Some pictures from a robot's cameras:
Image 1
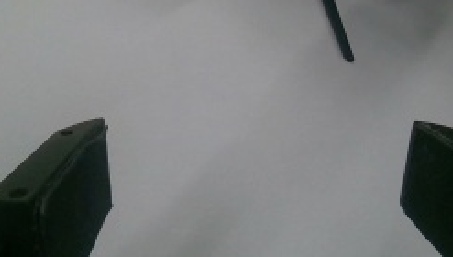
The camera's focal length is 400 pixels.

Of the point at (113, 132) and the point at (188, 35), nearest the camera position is the point at (113, 132).
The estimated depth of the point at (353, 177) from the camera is 19.6 centimeters.
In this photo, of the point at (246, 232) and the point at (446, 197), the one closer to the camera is the point at (446, 197).
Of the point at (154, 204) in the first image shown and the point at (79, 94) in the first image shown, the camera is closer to the point at (154, 204) in the first image shown.
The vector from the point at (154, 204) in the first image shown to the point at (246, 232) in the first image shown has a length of 4.0 centimeters.
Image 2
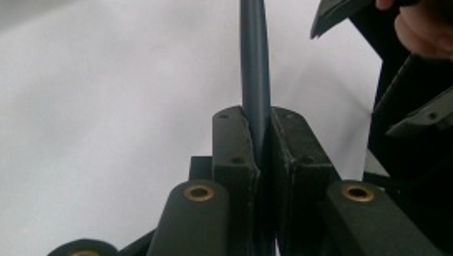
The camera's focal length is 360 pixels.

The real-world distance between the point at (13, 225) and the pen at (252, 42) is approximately 11.5 centimeters.
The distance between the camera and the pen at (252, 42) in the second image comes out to 9.4 centimeters.
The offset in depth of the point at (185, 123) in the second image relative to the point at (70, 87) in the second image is 3.8 centimeters.
